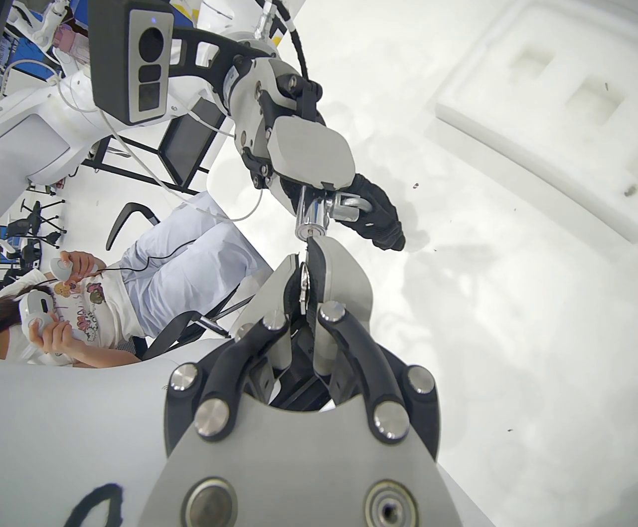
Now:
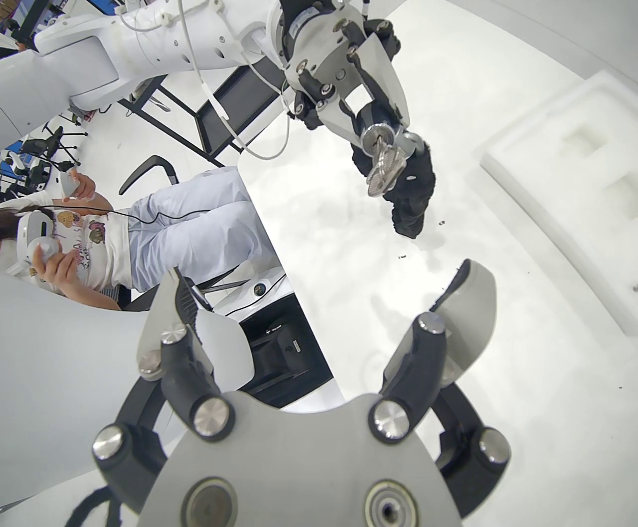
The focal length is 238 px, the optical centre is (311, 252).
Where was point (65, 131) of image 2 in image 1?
[42, 205]
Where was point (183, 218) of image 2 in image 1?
[173, 255]
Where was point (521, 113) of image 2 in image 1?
[462, 53]
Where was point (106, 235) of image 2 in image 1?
[105, 293]
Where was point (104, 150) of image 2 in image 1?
[84, 212]
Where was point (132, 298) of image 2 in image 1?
[148, 345]
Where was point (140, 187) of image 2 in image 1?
[124, 237]
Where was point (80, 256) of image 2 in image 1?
[87, 321]
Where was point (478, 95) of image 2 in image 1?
[415, 48]
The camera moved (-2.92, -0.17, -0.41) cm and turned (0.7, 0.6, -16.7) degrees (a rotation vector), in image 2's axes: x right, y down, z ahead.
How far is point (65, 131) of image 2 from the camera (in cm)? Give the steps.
Match in image 1: (42, 205)
Lens distortion: too large to triangulate
Depth by eye ≈ 325.0 cm
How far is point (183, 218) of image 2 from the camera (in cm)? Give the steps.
Match in image 1: (173, 255)
Lens distortion: small
Without the rotation = (173, 255) rotated by (-0.7, -0.6, 16.7) degrees = (174, 218)
Parallax in x = 174 - 183 = -9 px, too small to triangulate
Depth by eye ≈ 79.6 cm
